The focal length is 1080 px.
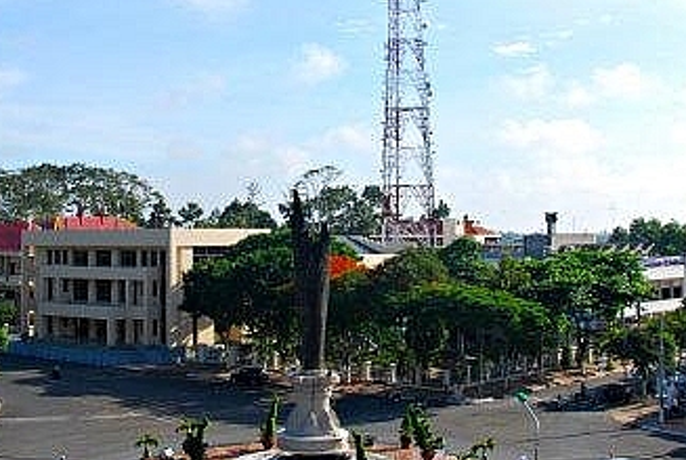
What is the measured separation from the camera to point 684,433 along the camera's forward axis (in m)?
52.7

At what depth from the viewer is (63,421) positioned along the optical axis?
2142 inches

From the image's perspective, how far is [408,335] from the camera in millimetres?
63224

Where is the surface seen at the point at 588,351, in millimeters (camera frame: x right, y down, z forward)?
(17454, 8634, 79375)

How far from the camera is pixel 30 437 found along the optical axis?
4996 centimetres

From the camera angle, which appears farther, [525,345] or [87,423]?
[525,345]

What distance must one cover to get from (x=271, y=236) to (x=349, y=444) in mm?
34408

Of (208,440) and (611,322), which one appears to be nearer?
(208,440)

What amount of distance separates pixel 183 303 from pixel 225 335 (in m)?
3.86

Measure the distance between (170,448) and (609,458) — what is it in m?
18.2

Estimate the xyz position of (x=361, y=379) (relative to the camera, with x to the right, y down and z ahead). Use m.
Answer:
(1.13, 9.41, 69.46)

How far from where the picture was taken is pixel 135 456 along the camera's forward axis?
148 feet

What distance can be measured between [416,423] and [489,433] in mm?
7419

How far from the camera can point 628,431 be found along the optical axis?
53.3 metres

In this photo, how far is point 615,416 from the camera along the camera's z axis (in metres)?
57.7

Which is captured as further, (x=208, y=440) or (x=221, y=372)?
(x=221, y=372)

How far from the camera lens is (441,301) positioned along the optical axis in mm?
61214

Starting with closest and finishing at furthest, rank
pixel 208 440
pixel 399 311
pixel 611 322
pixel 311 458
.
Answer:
pixel 311 458 < pixel 208 440 < pixel 399 311 < pixel 611 322

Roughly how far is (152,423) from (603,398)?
84.4 feet

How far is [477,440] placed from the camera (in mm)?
49592

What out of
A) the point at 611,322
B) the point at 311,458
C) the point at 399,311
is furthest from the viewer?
the point at 611,322

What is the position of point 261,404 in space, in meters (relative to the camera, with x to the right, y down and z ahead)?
(-4.56, 9.58, 60.06)

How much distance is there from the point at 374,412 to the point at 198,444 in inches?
767
